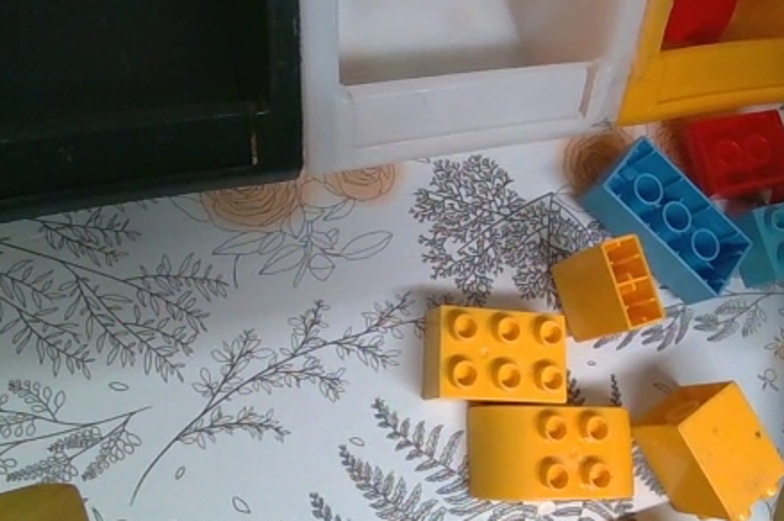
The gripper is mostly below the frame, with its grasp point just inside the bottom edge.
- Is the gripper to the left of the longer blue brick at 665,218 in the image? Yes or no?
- Yes
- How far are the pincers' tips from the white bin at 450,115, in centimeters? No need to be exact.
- Around 17 cm to the white bin at 450,115.
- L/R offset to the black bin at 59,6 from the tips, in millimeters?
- 129 mm to the left to line up with the black bin at 59,6.
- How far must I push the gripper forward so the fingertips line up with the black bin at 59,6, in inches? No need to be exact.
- Approximately 7 in.
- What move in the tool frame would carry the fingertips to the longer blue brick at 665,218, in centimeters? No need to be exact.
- The hand-frame displacement from the fingertips to the longer blue brick at 665,218 is 9 cm to the right, 3 cm down and 18 cm forward.
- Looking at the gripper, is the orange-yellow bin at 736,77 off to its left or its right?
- Right, that's it.
